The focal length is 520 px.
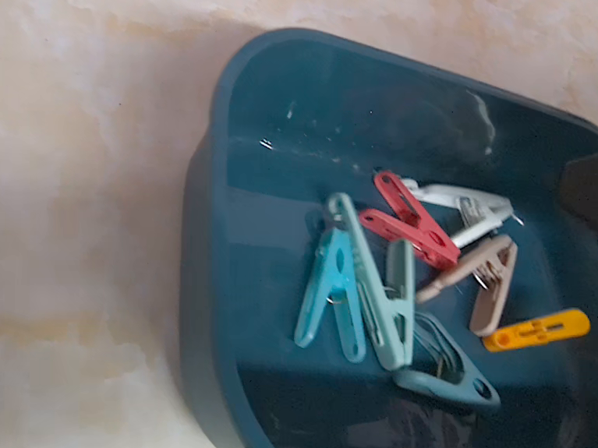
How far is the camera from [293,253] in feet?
0.818

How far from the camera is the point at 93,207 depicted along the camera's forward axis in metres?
0.204

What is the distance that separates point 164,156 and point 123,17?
72 mm

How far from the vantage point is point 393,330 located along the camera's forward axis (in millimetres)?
247

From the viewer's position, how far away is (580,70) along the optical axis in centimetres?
46.6

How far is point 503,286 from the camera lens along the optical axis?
30.2cm

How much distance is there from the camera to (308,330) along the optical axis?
23.2 centimetres

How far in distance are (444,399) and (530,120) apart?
0.432 feet

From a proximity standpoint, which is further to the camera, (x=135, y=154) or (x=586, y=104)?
(x=586, y=104)

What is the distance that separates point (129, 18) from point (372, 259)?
0.159 meters

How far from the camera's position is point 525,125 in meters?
0.287

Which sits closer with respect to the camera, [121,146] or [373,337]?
[121,146]

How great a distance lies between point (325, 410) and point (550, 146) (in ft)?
0.575

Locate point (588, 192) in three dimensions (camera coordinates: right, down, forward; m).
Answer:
(0.093, -0.010, 0.203)

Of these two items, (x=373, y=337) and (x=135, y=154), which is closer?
(x=135, y=154)

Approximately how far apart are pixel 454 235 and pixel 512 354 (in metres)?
0.064

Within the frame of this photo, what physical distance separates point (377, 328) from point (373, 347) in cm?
1.3

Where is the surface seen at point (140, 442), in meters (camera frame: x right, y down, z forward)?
(-0.059, 0.075, 0.186)

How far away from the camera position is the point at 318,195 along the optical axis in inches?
10.57

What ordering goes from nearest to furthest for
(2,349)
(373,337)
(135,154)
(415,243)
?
(2,349) < (135,154) < (373,337) < (415,243)

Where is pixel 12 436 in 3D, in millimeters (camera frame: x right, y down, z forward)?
(-97, 68, 162)

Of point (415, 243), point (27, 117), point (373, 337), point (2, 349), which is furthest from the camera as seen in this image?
point (415, 243)

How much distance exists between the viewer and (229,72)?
18.3 centimetres
